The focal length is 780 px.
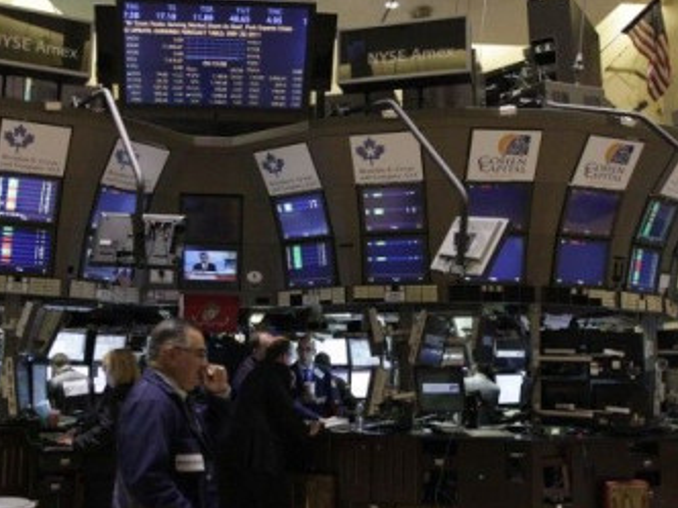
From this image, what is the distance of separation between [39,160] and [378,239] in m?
2.82

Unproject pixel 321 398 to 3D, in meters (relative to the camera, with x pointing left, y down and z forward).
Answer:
(0.17, 1.33, 7.07)

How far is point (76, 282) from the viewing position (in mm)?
5954

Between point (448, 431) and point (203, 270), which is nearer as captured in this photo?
point (448, 431)

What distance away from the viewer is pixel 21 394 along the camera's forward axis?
5.54 metres

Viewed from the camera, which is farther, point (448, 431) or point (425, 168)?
point (425, 168)

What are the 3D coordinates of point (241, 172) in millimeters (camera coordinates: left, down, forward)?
(882, -716, 6972)

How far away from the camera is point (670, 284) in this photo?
25.4 feet

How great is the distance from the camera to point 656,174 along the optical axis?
23.3ft

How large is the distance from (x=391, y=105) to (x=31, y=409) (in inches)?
136

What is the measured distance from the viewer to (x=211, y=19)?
6496 mm

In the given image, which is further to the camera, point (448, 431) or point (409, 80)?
point (409, 80)

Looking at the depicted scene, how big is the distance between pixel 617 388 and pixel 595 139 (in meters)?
2.04

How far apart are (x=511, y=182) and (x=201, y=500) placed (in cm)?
482

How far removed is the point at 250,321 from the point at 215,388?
11.0 ft

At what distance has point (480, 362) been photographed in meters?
7.00

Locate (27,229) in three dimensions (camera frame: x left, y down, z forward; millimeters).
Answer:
(2405, -198, 5753)

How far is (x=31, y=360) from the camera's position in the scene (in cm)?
576

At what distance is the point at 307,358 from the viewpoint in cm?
721

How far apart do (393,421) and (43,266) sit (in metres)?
2.91

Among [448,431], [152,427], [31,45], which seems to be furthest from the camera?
[31,45]

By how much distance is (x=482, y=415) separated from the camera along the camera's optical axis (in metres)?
6.43

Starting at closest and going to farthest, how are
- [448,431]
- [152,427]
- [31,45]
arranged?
[152,427] < [448,431] < [31,45]
